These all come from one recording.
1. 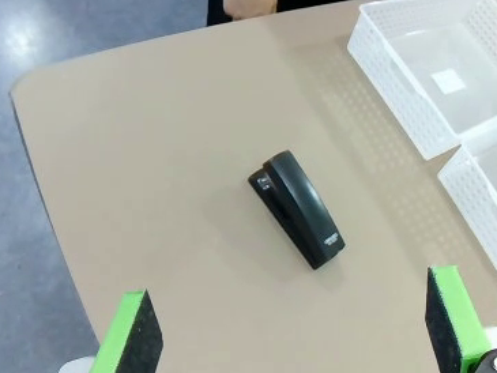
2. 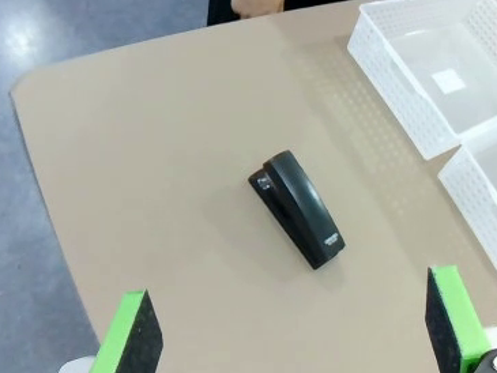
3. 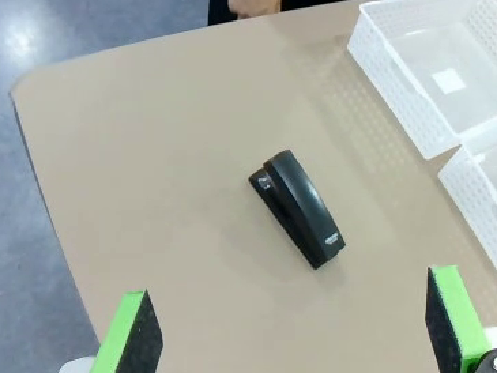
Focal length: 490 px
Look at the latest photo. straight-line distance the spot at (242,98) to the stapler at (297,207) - 167 millimeters
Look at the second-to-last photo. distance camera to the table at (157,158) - 508 millimeters
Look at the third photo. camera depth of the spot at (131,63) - 552 millimeters
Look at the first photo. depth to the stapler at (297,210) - 468 millimeters
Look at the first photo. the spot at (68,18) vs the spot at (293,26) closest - the spot at (293,26)
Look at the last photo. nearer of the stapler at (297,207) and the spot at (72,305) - the stapler at (297,207)
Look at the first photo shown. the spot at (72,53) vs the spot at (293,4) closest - the spot at (293,4)
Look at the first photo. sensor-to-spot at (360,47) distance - 621 millimeters
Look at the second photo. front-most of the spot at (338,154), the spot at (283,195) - the spot at (283,195)
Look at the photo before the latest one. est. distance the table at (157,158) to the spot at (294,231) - 160 millimeters
